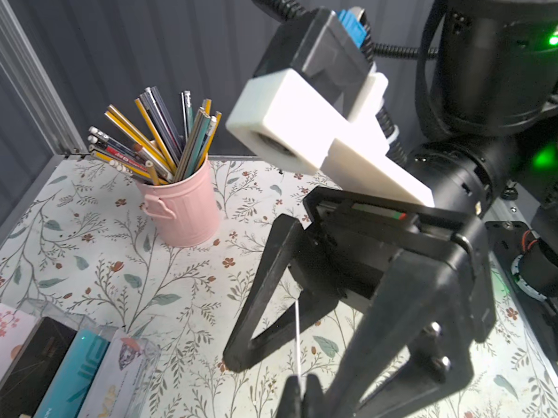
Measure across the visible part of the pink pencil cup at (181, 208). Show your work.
Physical size ≈ 8.2 cm
Opposite edges: (153, 219), (214, 197)
Size in the image = √((214 − 153)² + (219 − 197)²) = 65 px
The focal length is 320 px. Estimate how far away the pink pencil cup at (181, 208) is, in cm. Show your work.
Depth = focal length × physical size ÷ size in the image = 320 × 8.2 ÷ 65 = 40.4 cm
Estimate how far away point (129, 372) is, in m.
0.331
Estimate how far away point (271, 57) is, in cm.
10.9
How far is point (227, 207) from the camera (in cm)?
50.8
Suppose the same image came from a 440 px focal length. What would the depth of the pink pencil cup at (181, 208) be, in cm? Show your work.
Depth = focal length × physical size ÷ size in the image = 440 × 8.2 ÷ 65 = 55.5 cm
